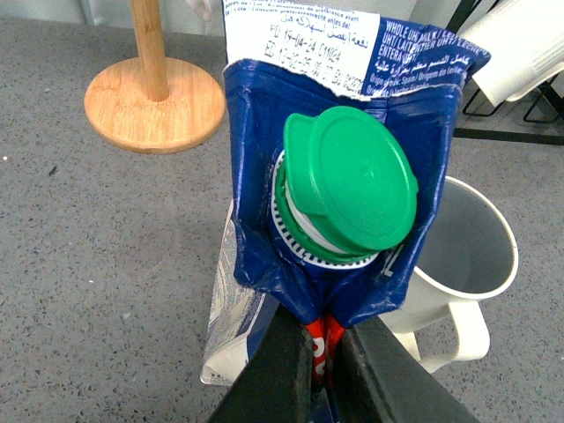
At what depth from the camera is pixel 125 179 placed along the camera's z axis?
293 millimetres

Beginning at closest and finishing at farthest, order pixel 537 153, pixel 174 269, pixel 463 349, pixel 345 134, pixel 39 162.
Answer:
pixel 345 134, pixel 463 349, pixel 174 269, pixel 39 162, pixel 537 153

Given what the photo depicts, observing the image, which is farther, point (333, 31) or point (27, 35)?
point (27, 35)

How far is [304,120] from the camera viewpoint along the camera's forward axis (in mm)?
66

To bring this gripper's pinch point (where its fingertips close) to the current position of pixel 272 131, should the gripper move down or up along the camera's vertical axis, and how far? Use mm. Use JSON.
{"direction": "up", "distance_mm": 37}

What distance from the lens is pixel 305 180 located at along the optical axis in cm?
6.3

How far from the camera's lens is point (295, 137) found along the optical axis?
64 mm

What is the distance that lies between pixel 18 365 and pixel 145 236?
10.8 centimetres

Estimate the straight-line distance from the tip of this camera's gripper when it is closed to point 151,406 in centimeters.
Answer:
16.4

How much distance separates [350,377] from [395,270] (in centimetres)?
2.4

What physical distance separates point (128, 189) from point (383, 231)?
0.872 ft

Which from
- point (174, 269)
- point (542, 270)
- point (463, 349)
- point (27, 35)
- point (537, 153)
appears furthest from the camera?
point (537, 153)

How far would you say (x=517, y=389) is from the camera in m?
0.254

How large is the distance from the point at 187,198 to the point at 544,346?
0.311 m

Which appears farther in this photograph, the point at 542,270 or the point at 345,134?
the point at 542,270

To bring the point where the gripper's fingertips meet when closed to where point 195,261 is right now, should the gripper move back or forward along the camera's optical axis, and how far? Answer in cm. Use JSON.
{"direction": "forward", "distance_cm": 16.2}

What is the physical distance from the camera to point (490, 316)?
0.284 metres

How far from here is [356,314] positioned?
0.072 metres

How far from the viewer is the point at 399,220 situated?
68mm

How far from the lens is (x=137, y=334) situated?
0.226 metres

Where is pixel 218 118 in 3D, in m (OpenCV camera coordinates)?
(-0.061, -0.096, 0.341)

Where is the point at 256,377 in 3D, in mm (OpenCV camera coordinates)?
(-4, 28, 62)

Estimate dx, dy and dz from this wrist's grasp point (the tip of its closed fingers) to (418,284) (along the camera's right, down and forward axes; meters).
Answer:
(0.060, 0.016, 0.078)

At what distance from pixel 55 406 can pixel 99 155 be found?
19.4cm

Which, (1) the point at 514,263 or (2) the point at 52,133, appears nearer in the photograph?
(1) the point at 514,263

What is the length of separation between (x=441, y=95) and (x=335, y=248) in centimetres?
4.1

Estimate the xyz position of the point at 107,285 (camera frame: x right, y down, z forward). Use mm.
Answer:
(-119, 47, 241)
